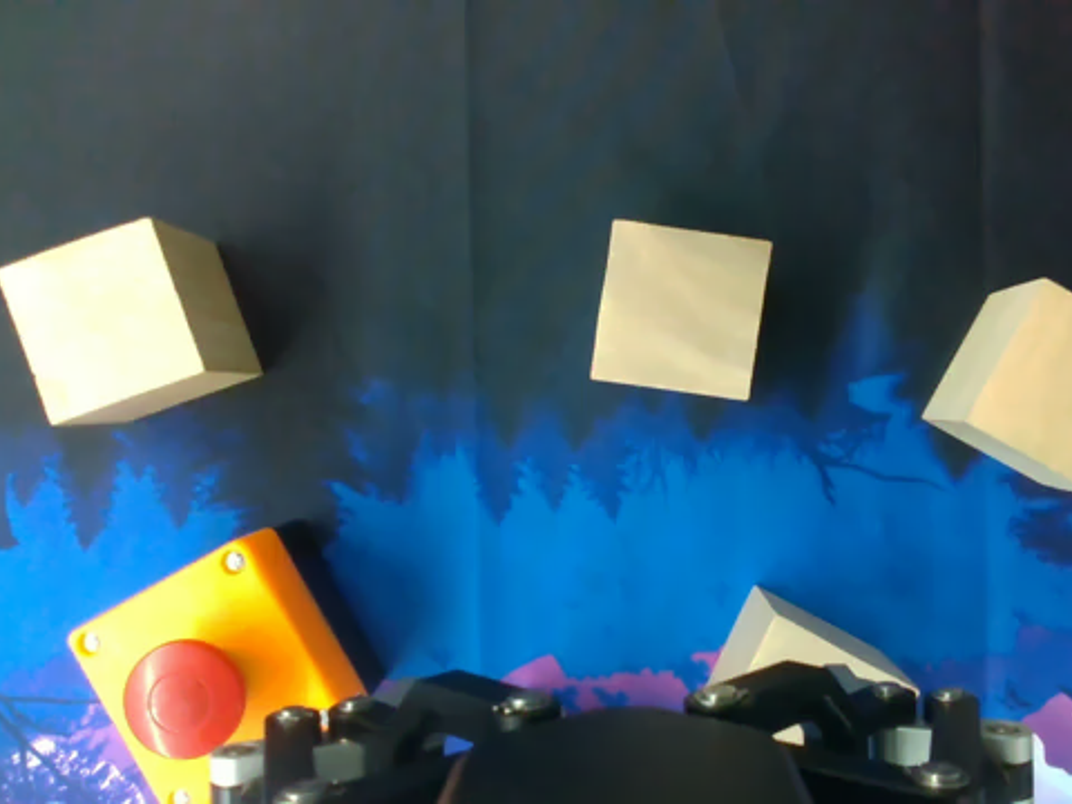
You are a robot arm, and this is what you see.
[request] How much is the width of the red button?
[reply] Looks like 3.8 cm.
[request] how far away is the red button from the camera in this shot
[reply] Roughly 33.2 cm from the viewpoint.
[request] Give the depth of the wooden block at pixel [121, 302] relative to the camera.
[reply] 35.7 cm or so.
